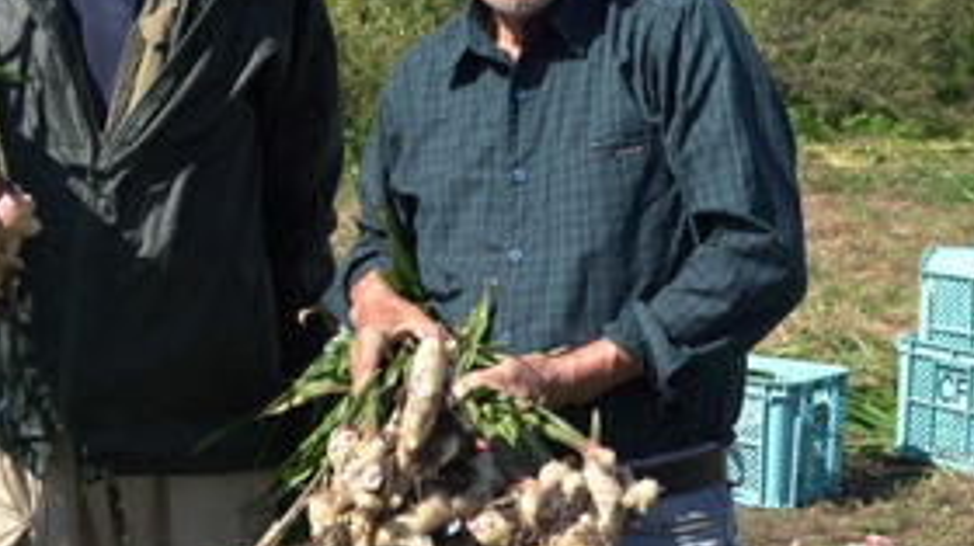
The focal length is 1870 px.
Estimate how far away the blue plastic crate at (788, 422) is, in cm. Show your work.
Endpoints: (786, 358), (786, 509)
True size ≈ 37.9 cm
Size in pixels = 509 - 358 = 151 px
Depth = focal length * true size / size in pixels = 1870 * 37.9 / 151 = 469.4 cm
